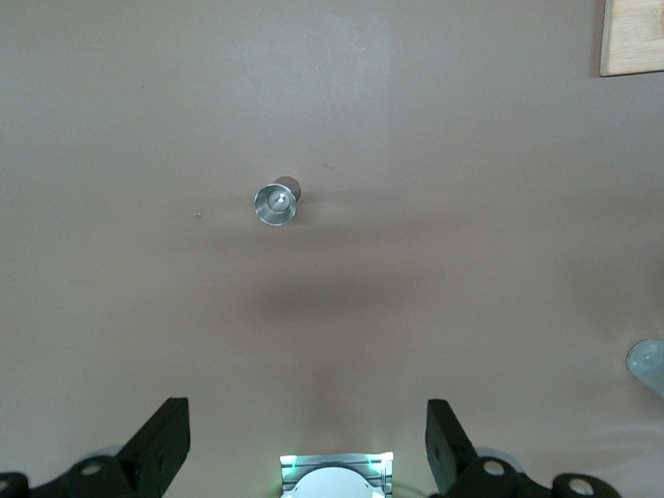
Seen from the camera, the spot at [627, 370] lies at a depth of 66.7 centimeters.
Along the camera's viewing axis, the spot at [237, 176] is 56.2 centimeters out.
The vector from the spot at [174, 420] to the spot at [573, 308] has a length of 65.8 centimeters.
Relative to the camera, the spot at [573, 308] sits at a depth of 63.2 centimeters.
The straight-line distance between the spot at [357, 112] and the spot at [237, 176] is 18.8 centimeters.
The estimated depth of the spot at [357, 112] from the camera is 54.1 centimeters.
